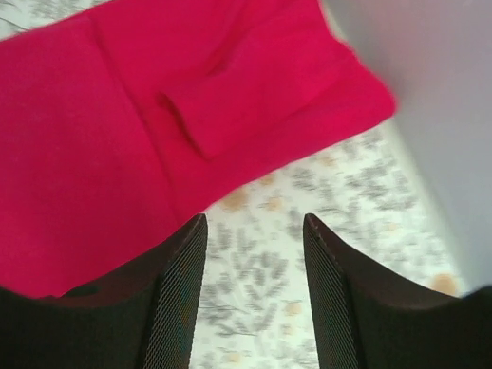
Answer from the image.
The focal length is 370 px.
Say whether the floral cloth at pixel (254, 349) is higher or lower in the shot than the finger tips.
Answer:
In the shot, the floral cloth at pixel (254, 349) appears lower than the finger tips.
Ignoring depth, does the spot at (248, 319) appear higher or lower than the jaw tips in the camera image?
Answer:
The spot at (248, 319) is lower in the camera image.
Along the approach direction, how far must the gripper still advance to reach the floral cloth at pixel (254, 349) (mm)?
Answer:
Estimated 11 mm.
